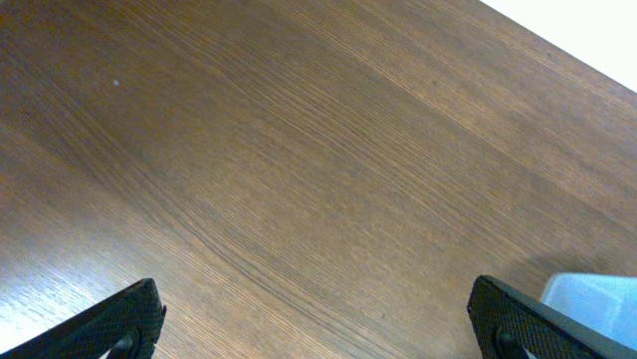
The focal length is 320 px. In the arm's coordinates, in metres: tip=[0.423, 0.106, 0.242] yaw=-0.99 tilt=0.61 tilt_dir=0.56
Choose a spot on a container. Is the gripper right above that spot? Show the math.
Container: at (592, 298)
Going straight down, the gripper lands at: (314, 247)
Error right in the image ≈ 0.294 m
Error up in the image ≈ -0.051 m
Image right, in the arm's axes = (cos(yaw), sin(yaw)) = (cos(-0.99), sin(-0.99)) = (0.549, -0.836)
Image up, in the arm's axes = (-sin(yaw), cos(yaw)) = (0.836, 0.549)
Move = error right × image right + error up × image up = 0.294 × (0.549, -0.836) + (-0.051) × (0.836, 0.549) = (0.119, -0.274) m
New position = tip + move = (0.423, 0.106) + (0.119, -0.274) = (0.542, -0.168) m
Length of the move = √(0.119² + (-0.274)²) = 0.299 m
Lined up (within 0.02 m)? 0.299 ≥ 0.02, so no
